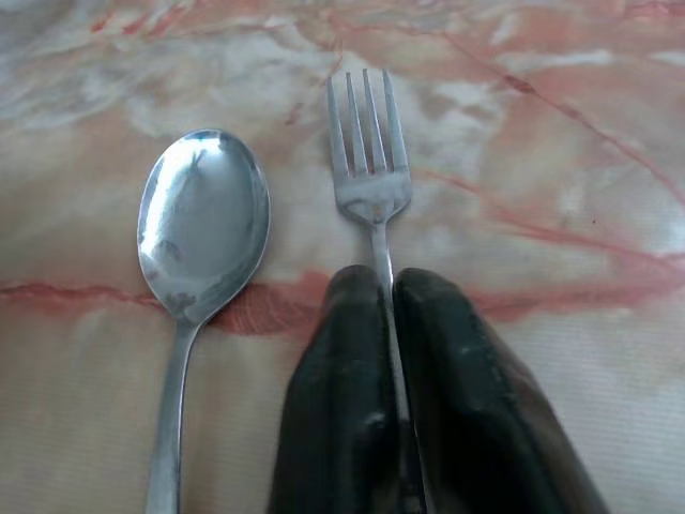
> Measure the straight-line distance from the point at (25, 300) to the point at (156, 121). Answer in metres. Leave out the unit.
0.081
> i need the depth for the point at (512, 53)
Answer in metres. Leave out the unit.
0.159
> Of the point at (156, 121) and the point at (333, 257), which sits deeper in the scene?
point at (156, 121)
